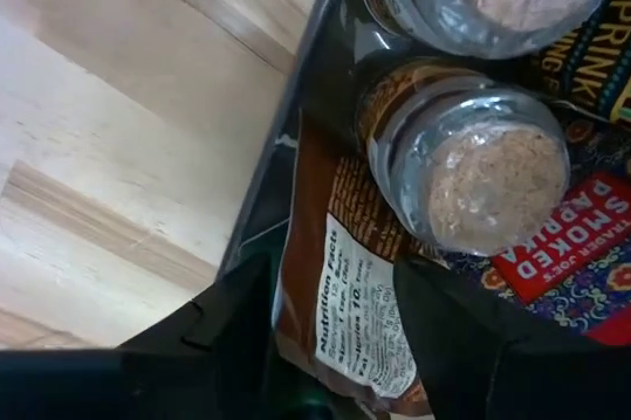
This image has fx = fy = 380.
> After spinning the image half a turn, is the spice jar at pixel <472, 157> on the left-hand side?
Yes
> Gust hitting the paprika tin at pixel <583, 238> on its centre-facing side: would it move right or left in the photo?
Right
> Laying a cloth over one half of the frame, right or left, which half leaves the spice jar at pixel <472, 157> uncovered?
Left
